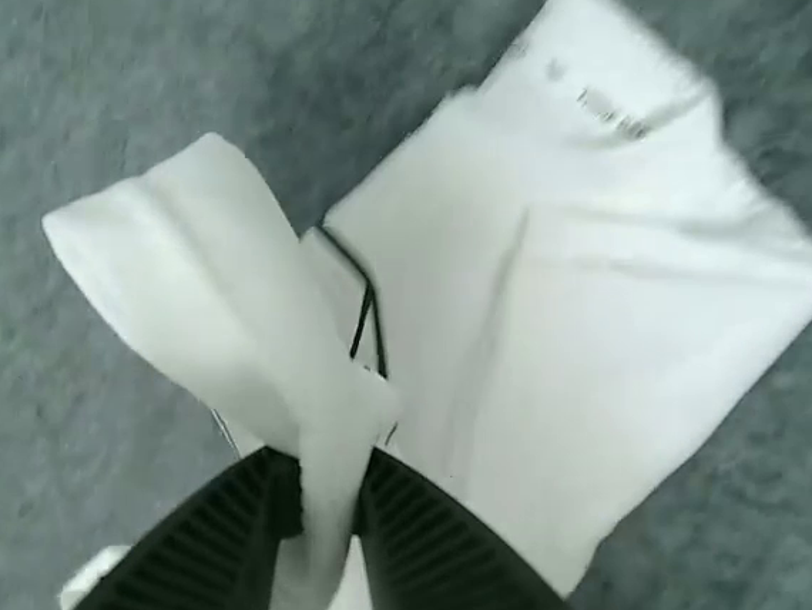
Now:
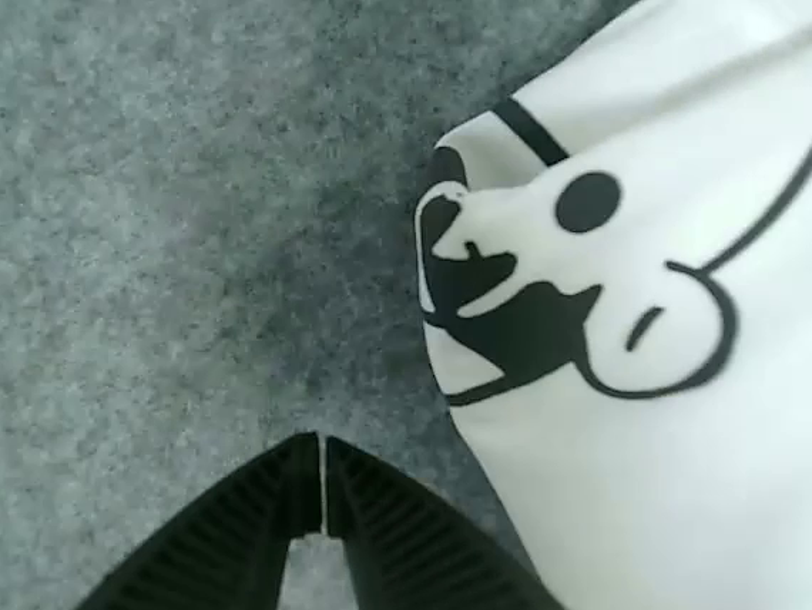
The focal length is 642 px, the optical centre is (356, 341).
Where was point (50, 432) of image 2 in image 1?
[81, 456]
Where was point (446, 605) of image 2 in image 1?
on the gripper
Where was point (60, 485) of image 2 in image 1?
[90, 490]
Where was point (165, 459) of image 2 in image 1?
[155, 463]
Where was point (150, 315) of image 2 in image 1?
[137, 373]
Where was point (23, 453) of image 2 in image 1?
[65, 472]
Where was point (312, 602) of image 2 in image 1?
hidden
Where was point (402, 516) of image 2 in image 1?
on the gripper
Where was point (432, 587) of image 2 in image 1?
on the gripper
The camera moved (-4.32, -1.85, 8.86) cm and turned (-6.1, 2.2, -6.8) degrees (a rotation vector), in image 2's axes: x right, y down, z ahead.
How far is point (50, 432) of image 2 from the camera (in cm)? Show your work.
Match in image 1: (81, 456)
Lens distortion: small
Without the rotation = (81, 456) rotated by (6.1, -2.2, 6.8) degrees = (47, 353)
Disparity in y = 353 − 432 = -79 px
Pixels from centre = 353 − 341 = 12 px
Depth = (focal length × move down − pixels from centre × move ahead) ÷ disparity = (642 × (-1.85) − 12 × 8.86) ÷ (-79) = (-1187.7 − 106.32) ÷ (-79) = -1294.02 ÷ (-79) = 16.4 cm
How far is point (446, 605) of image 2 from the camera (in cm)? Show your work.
Match in image 1: it moves with the camera, so can't triangulate
Depth ≈ 8.6 cm
